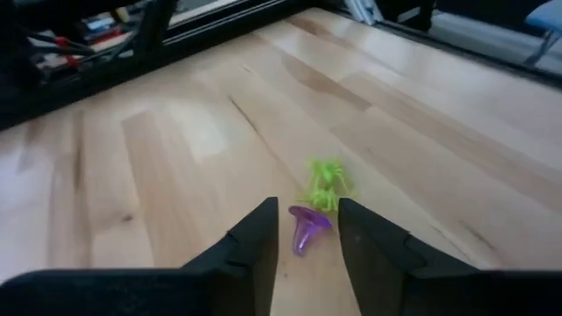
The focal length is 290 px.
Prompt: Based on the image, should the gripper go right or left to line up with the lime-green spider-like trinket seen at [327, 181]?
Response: Right

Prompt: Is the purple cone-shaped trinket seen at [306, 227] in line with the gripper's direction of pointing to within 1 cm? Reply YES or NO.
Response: NO

